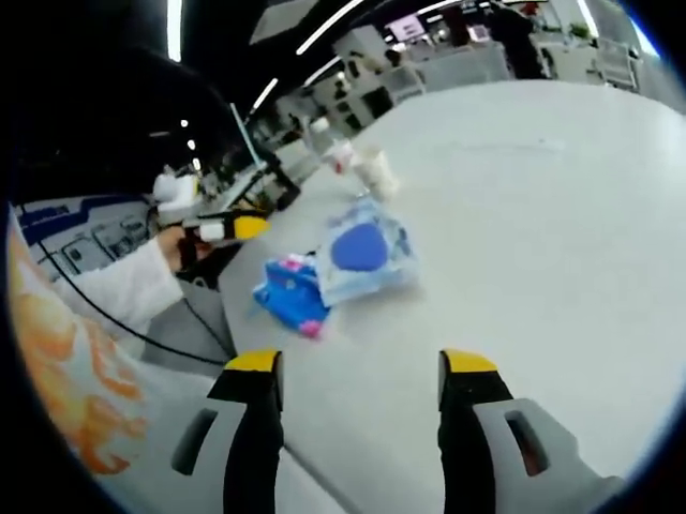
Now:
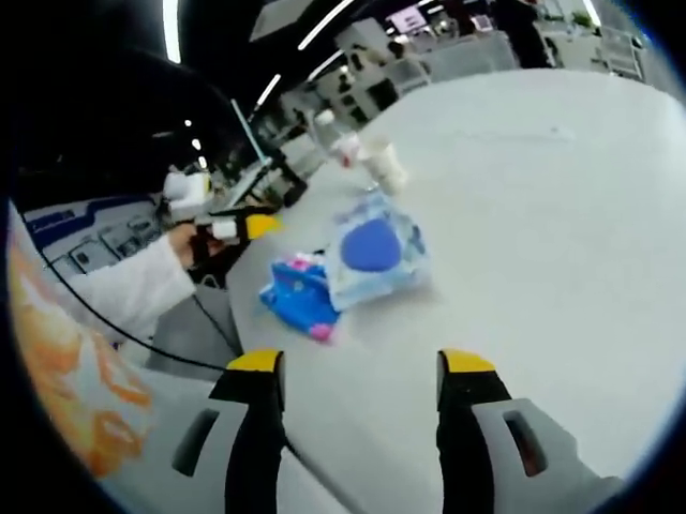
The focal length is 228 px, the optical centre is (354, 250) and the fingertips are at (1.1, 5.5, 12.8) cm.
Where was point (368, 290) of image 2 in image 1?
[356, 288]
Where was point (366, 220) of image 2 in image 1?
[355, 224]
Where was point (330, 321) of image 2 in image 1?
[320, 317]
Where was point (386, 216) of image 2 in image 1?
[375, 221]
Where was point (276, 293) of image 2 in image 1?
[269, 292]
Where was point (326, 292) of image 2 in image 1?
[317, 291]
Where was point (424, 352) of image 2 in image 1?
[412, 350]
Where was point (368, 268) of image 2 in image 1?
[357, 268]
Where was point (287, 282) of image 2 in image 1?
[280, 281]
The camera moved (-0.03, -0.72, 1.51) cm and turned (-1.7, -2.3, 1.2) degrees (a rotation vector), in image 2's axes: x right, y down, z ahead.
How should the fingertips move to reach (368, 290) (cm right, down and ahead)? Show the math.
Match in image 1: (356, 288)
Lens distortion: small
Without the rotation = (356, 288) rotated by (1.7, 2.3, -1.2) degrees = (366, 281)
Parallax in y = 281 - 290 = -9 px, too small to triangulate
Depth: about 22.9 cm
Right of the camera = (x - centre x) * depth / focal length = (368 - 354) * 22.9 / 228 = 1.4 cm
Down from the camera = (y - centre y) * depth / focal length = (290 - 250) * 22.9 / 228 = 4.0 cm
Offset = (right, down, depth) - fingertips = (1.4, 4.0, 22.9) - (1.1, 5.5, 12.8) = (0.3, -1.5, 10.1) cm
Is that point where the fingertips would close? no
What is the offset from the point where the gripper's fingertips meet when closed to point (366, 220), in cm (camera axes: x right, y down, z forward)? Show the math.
Match in image 1: (355, 224)
Lens distortion: small
Without the rotation = (355, 224) rotated by (1.7, 2.3, -1.2) degrees = (364, 217)
Parallax in y = 217 - 220 = -3 px, too small to triangulate
Depth: about 35.0 cm
Right of the camera: about 1.8 cm
Down from the camera: about -4.8 cm
Offset = (right, down, depth) - fingertips = (1.8, -4.8, 35.0) - (1.1, 5.5, 12.8) = (0.7, -10.3, 22.2) cm
Is that point where the fingertips would close? no
